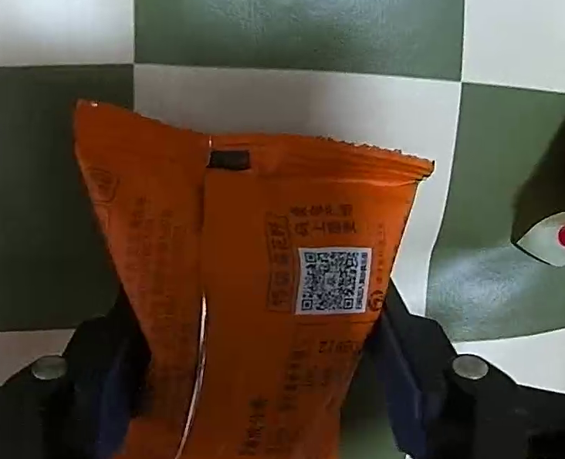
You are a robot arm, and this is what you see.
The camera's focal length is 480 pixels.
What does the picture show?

It shows a gripper's dark fingers on either side of an orange packet over a green and white checkered surface.

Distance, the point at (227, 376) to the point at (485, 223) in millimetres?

About 77 mm.

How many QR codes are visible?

There is one QR code.

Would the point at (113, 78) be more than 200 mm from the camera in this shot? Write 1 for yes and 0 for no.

0

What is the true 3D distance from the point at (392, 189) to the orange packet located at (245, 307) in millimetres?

37 mm

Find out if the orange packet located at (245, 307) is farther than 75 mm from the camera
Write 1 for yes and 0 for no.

1

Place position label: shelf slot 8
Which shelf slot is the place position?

The place position is shelf slot 8.

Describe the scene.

An orange packet with printed text and a QR code sits between two dark gripper fingers. Below it is a green and white checkered surface. Part of another item with a red spot shows at the right edge.

